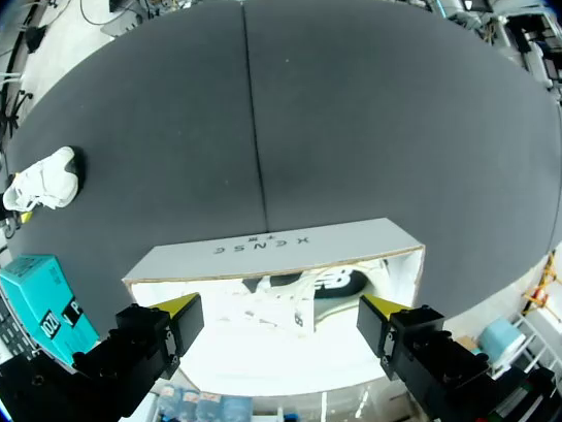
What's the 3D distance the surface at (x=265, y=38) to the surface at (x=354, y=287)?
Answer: around 36.0 cm
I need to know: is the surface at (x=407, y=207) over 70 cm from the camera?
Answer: no
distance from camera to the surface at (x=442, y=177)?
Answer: around 28.6 cm
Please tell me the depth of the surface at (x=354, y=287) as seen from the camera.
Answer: around 26.5 cm
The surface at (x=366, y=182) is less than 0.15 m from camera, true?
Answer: no
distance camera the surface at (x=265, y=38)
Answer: around 23.1 cm
